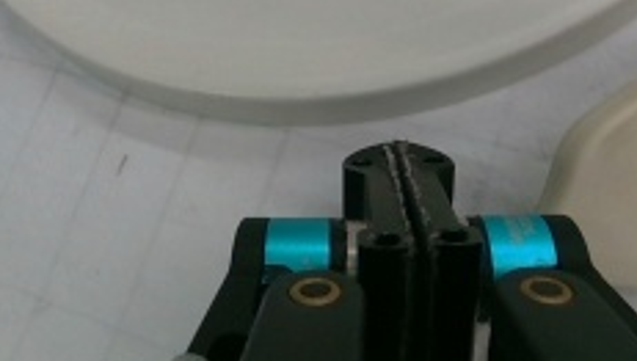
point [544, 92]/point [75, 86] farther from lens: Point [75, 86]
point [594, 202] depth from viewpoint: 9cm
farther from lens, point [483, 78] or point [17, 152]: Point [17, 152]
